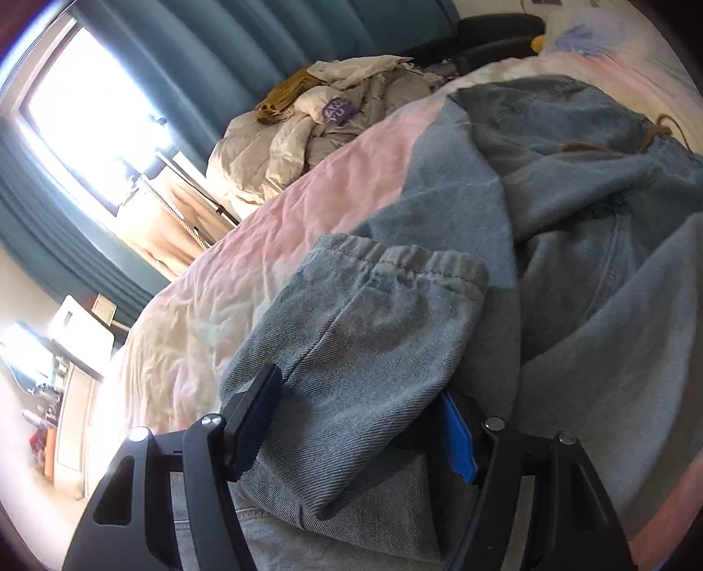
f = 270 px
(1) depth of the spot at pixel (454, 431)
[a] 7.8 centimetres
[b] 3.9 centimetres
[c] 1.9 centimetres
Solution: a
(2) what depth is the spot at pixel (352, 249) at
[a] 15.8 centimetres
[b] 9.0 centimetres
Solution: a
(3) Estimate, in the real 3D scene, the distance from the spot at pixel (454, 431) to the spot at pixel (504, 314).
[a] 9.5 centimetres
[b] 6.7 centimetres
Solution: b
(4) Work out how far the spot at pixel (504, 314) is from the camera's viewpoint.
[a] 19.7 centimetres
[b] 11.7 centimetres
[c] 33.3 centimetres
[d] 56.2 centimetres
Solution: b
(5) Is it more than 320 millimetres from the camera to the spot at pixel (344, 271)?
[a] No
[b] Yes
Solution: a
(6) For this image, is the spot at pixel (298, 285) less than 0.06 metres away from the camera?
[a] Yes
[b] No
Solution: b
